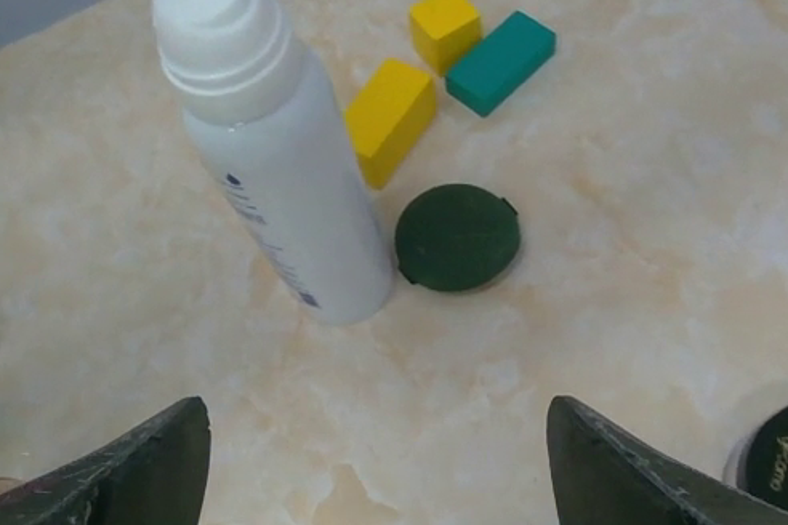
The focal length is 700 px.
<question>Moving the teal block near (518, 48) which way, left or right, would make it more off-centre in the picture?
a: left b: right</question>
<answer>b</answer>
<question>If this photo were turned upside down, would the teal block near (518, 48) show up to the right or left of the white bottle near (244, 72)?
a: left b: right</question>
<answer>a</answer>
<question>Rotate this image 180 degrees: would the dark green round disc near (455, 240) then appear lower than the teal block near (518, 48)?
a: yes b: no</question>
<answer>b</answer>
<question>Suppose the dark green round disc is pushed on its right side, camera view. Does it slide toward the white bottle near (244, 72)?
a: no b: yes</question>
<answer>b</answer>
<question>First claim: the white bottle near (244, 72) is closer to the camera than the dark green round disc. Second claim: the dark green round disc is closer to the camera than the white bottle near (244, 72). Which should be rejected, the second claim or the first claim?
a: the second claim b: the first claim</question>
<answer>a</answer>
